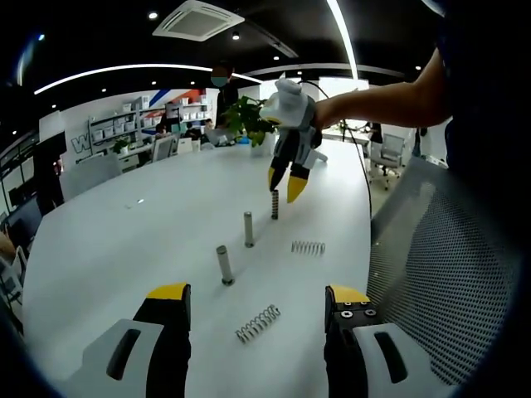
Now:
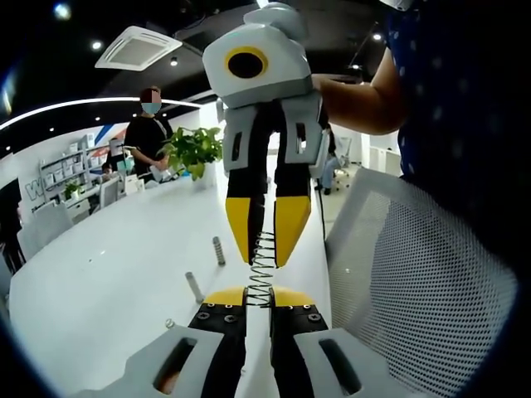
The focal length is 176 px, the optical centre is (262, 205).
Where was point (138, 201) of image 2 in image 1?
[193, 159]
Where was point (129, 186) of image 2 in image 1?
[181, 147]
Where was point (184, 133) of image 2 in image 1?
[248, 101]
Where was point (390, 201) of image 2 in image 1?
[435, 190]
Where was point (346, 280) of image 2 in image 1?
[384, 256]
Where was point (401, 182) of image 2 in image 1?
[446, 174]
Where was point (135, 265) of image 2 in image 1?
[185, 210]
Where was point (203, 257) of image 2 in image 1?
[256, 211]
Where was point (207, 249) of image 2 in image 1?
[260, 205]
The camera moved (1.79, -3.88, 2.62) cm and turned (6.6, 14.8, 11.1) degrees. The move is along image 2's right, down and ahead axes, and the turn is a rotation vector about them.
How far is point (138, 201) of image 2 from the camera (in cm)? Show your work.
Match in image 1: (193, 159)
Lens distortion: too large to triangulate
Estimated depth ~ 81.6 cm
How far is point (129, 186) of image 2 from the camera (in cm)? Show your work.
Match in image 1: (181, 147)
Lens distortion: too large to triangulate
Estimated depth ~ 217.8 cm
